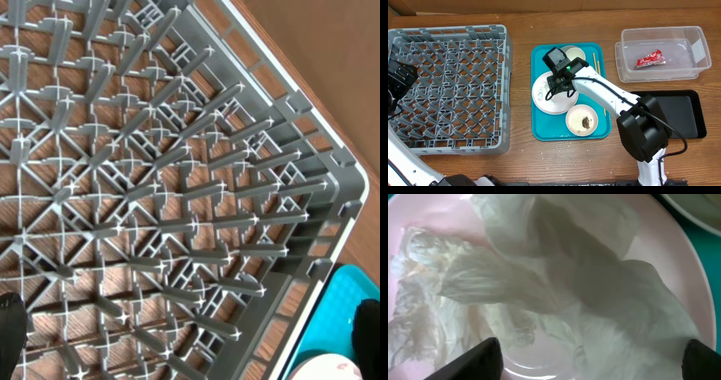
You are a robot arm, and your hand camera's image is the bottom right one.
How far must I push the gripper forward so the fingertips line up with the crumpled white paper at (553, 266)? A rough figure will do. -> 4cm
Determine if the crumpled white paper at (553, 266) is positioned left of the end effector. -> yep
